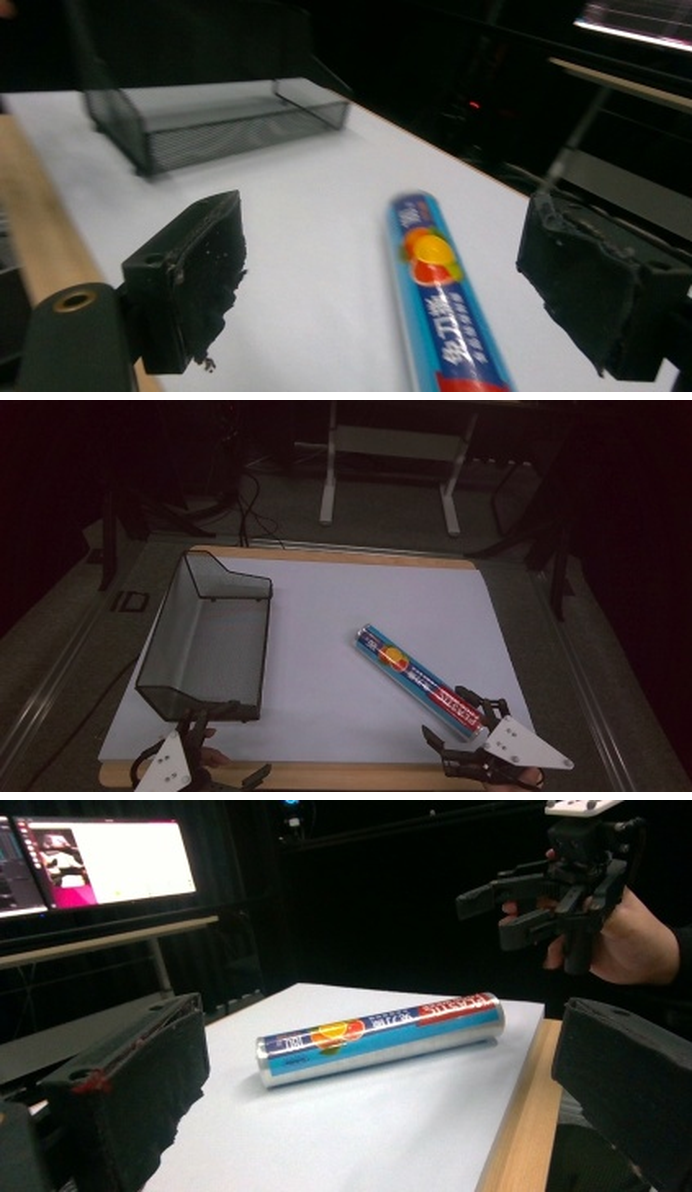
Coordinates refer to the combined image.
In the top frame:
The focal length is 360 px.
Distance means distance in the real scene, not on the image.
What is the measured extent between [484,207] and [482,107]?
1.486m

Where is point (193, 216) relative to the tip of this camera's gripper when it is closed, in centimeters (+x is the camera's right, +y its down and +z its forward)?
(-4.3, -0.2, -3.4)

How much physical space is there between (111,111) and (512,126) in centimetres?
179.8

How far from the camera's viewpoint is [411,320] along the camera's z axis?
0.805ft

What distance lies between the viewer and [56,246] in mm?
284

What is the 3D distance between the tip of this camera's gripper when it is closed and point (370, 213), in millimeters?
297

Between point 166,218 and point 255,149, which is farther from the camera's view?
point 255,149

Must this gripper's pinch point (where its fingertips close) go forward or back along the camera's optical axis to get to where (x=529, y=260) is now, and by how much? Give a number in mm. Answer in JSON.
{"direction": "back", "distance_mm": 24}

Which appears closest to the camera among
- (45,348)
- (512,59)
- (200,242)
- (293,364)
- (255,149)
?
(45,348)

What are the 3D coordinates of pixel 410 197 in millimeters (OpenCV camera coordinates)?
(63, 1, 346)

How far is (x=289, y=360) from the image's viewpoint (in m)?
0.244

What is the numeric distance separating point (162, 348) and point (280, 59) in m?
0.611

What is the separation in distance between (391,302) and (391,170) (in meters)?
0.240

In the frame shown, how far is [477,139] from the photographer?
1.878m

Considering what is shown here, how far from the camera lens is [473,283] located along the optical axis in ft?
1.147

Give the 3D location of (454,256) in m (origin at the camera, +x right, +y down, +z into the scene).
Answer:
(0.087, 0.049, 0.282)

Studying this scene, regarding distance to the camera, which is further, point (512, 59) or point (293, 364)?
point (512, 59)

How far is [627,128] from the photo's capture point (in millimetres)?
1645

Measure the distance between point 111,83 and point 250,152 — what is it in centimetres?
16.6

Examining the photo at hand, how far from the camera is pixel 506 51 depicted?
5.362ft

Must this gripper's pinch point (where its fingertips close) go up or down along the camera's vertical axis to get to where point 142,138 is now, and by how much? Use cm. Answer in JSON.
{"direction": "up", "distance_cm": 6.1}

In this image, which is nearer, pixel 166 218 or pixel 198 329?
pixel 198 329

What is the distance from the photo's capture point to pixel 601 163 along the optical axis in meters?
1.713

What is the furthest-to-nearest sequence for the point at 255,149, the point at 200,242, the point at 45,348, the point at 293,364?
the point at 255,149 → the point at 293,364 → the point at 200,242 → the point at 45,348

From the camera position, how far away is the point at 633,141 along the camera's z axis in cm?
165.9

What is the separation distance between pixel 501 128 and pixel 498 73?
0.909 feet

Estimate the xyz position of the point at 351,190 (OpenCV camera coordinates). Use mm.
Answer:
(8, -7, 443)
